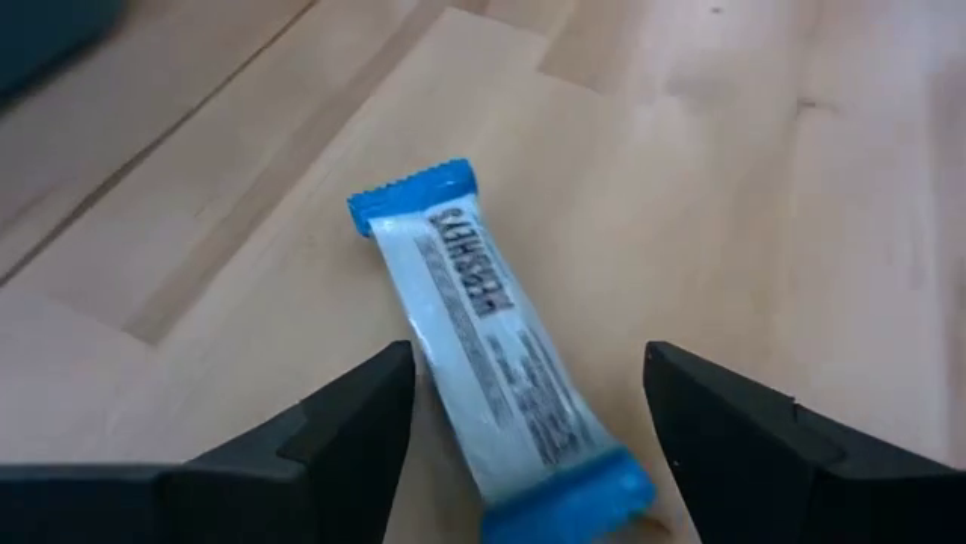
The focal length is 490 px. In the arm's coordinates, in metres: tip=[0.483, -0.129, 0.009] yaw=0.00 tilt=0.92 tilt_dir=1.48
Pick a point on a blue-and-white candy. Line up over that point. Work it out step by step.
Blue-and-white candy: pixel (486, 348)
Where the gripper would land: (532, 361)
Error right in the picture: about -0.011 m
Error up in the picture: about 0.000 m
Picture right, in the arm's axes = (cos(yaw), sin(yaw)) = (cos(0.00), sin(0.00)) = (1.000, 0.000)
Picture up, in the arm's axes = (-sin(yaw), cos(yaw)) = (0.000, 1.000)
Move = error right * picture right + error up * picture up = -0.011 * (1.000, 0.000) + 0.000 * (0.000, 1.000) = (-0.011, 0.000) m
Goal = tip + move = (0.483, -0.129) + (-0.011, 0.000) = (0.472, -0.129) m
Length of the move = sqrt((-0.011)^2 + 0.000^2) = 0.011 m
Lined up before moving (within 0.02 m)? 0.011 < 0.02, so yes
